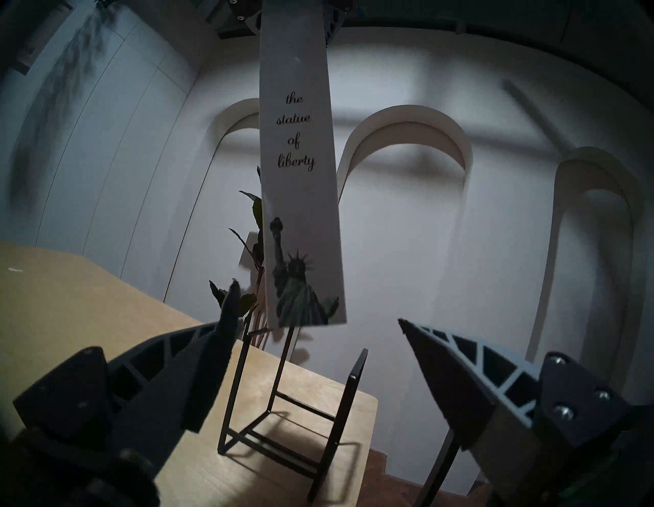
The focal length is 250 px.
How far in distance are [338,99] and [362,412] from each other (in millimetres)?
1903

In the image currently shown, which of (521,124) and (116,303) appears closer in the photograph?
(116,303)

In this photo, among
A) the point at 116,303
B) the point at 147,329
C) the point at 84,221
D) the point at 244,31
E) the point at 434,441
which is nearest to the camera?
the point at 147,329

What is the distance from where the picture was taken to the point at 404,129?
1735 mm

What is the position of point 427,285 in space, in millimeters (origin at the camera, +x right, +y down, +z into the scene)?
(638, 205, 1497)

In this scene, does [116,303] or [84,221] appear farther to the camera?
[84,221]

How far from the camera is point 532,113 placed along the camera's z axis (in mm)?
1308

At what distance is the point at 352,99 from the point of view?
5.533 ft

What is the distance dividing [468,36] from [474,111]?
2.540 feet

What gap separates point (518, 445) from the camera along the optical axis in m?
0.05

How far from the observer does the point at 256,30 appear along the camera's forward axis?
0.566 feet

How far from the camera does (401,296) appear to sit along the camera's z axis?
153.4 centimetres

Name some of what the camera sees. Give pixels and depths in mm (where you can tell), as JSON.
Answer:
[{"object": "book", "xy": [301, 176], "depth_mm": 131}, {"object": "wire rack", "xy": [284, 407]}]

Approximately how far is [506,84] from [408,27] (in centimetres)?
99.5

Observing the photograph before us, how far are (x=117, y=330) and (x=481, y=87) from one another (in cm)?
216.4

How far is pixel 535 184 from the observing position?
1.24 metres

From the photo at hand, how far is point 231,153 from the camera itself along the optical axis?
215.9 cm

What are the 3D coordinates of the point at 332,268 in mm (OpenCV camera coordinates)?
(5, 8, 126)
